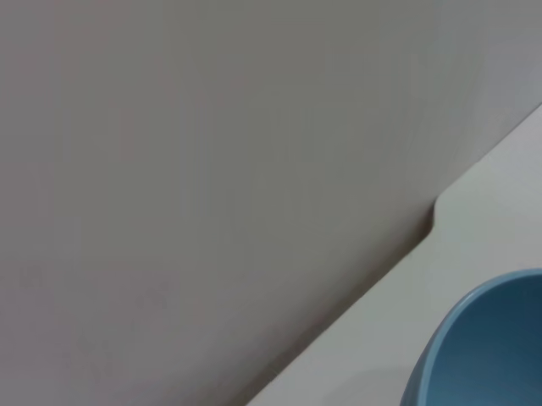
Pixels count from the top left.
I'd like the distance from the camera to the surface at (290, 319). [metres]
0.413

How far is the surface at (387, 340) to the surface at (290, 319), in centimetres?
7.6

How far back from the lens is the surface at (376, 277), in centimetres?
48.9

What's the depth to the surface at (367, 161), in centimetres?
39.2

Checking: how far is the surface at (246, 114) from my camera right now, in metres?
0.282

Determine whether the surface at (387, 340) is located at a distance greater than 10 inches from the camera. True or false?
True.

